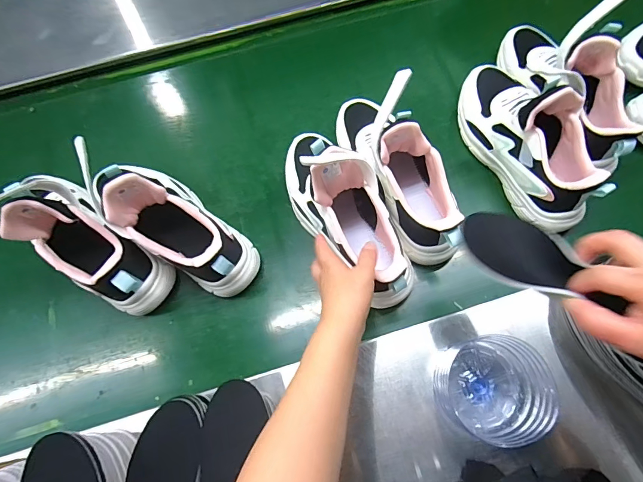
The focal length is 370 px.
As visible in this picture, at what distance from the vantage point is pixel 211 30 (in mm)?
696

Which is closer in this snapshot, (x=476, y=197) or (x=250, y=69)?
(x=476, y=197)

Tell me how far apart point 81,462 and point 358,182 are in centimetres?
40.2

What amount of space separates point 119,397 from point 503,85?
684 mm

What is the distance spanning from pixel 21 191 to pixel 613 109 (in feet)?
2.408

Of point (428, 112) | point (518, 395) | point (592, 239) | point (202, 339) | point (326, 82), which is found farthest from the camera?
point (326, 82)

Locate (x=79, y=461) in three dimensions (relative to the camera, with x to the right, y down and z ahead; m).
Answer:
(-0.230, 0.212, 0.384)

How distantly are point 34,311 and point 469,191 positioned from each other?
64.6 cm

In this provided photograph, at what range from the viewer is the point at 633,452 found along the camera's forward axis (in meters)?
0.432

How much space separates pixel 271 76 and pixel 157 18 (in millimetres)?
213

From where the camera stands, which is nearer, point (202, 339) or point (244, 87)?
point (202, 339)

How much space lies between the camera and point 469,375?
1.404 feet

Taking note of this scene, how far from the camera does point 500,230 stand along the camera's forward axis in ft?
1.079

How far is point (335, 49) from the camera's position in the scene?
2.248ft

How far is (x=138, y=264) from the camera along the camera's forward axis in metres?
0.497

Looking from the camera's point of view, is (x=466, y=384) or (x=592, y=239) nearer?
(x=592, y=239)

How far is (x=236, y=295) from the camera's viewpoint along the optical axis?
1.737ft

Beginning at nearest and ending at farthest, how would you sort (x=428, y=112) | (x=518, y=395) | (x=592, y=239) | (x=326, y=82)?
(x=592, y=239) → (x=518, y=395) → (x=428, y=112) → (x=326, y=82)

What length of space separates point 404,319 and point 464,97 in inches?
14.20

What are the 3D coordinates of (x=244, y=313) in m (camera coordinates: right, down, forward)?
(-0.104, 0.100, 0.529)

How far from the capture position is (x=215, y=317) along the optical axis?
531 millimetres

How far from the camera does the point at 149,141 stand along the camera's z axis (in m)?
0.613

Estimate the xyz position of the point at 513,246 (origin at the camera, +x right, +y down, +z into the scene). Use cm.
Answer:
(17.4, 0.5, 32.3)
